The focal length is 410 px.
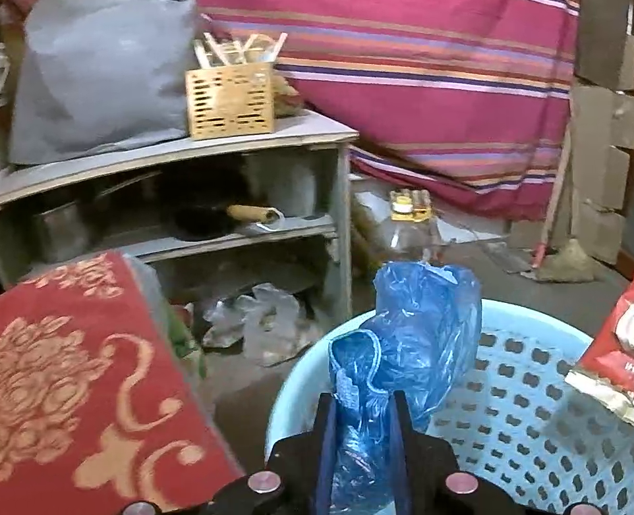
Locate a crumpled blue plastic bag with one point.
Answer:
(413, 342)

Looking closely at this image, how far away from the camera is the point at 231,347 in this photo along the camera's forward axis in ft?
3.262

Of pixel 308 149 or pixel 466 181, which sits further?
pixel 466 181

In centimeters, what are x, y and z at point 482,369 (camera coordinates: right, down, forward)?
(13.7, 9.2, 30.9)

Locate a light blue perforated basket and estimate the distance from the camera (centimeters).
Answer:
[532,454], 29.1 centimeters

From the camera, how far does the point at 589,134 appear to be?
126.7cm

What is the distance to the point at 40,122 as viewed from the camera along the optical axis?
0.725 meters

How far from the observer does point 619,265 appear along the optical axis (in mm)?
1294

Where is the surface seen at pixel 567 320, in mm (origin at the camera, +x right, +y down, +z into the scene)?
(766, 178, 1072)

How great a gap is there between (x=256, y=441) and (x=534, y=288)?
102.4 cm

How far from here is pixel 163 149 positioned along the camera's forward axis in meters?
0.673

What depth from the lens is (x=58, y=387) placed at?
0.250 meters

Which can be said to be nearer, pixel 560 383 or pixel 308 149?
pixel 560 383

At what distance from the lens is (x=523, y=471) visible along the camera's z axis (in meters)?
0.298

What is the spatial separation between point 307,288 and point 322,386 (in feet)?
2.539

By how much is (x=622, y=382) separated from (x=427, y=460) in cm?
13.6

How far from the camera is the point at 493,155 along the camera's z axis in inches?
48.83

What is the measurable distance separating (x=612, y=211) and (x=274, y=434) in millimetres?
1622
